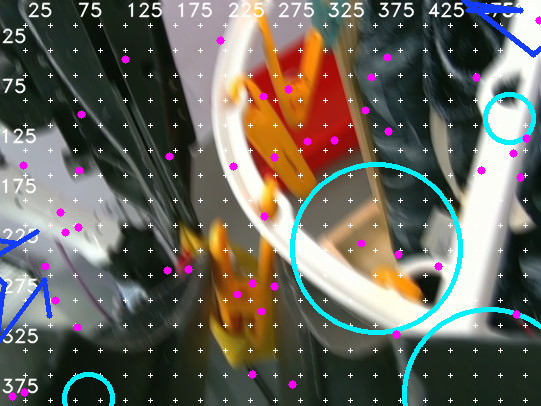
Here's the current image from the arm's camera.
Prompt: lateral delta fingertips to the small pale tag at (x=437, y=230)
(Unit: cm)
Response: 19.9 cm right.

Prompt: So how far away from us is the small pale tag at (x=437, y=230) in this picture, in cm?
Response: 39.4 cm.

